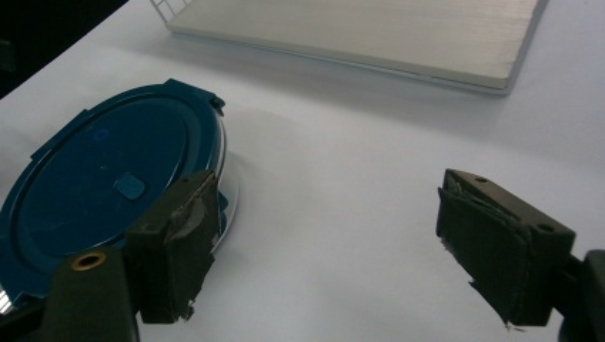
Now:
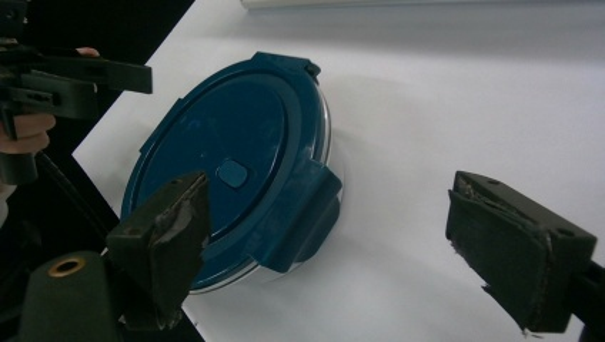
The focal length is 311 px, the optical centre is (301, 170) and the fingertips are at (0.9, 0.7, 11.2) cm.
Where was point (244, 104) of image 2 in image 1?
[148, 125]
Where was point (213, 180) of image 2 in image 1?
[111, 191]
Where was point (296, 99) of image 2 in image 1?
[198, 126]
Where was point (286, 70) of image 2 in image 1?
[193, 99]
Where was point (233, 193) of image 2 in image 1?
[129, 204]
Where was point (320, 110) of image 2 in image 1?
[217, 139]
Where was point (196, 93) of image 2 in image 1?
[104, 107]
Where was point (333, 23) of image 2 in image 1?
[246, 60]
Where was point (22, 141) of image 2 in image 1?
out of view
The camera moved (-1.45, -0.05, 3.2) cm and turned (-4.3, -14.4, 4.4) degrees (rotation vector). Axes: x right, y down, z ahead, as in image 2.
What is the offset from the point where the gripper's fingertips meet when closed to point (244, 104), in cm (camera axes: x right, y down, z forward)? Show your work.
Match in image 1: (148, 125)
Lens distortion: small
Without the rotation = (148, 125) rotated by (4.3, 14.4, -4.4) degrees = (231, 114)
Disparity in x = 231 - 244 = -13 px
Pixels from centre = 231 - 301 = -70 px
Depth = (focal length * move right - pixels from centre * move ahead) / disparity = (311 * (-1.45) - (-70) * 3.2) / (-13) = (-450.95 - (-224)) / (-13) = -226.95 / (-13) = 17.5 cm
Right of the camera = (x - centre x) * depth / focal length = (244 - 301) * 17.5 / 311 = -3.2 cm
Down from the camera = (y - centre y) * depth / focal length = (104 - 170) * 17.5 / 311 = -3.7 cm
Offset = (right, down, depth) - fingertips = (-3.2, -3.7, 17.5) - (0.9, 0.7, 11.2) = (-4.1, -4.4, 6.3) cm
Between the fingers? no
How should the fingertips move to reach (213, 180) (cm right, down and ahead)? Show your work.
Match in image 1: (111, 191)
Lens distortion: small
Without the rotation = (111, 191) rotated by (4.3, 14.4, -4.4) degrees = (207, 177)
Disparity in x = 207 - 213 = -6 px, too small to triangulate
Depth: about 16.7 cm
Right of the camera = (x - centre x) * depth / focal length = (213 - 301) * 16.7 / 311 = -4.7 cm
Down from the camera = (y - centre y) * depth / focal length = (180 - 170) * 16.7 / 311 = 0.5 cm
Offset = (right, down, depth) - fingertips = (-4.7, 0.5, 16.7) - (0.9, 0.7, 11.2) = (-5.6, -0.2, 5.5) cm
Between the fingers? no
